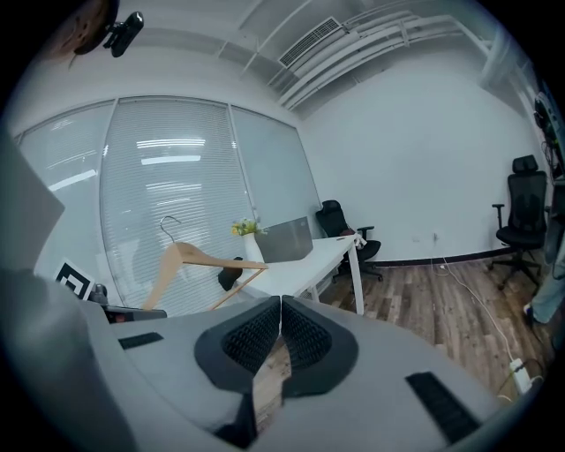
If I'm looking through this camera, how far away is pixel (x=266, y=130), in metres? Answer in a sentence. In camera coordinates, pixel (x=266, y=130) has a depth of 1.4 meters.
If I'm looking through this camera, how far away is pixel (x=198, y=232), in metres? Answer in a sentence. In camera coordinates, pixel (x=198, y=232) has a depth of 0.8 meters.
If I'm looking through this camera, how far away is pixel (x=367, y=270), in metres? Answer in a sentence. In camera coordinates, pixel (x=367, y=270) has a depth of 1.5 meters.
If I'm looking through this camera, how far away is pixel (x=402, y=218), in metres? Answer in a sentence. In camera coordinates, pixel (x=402, y=218) has a depth of 1.3 meters.
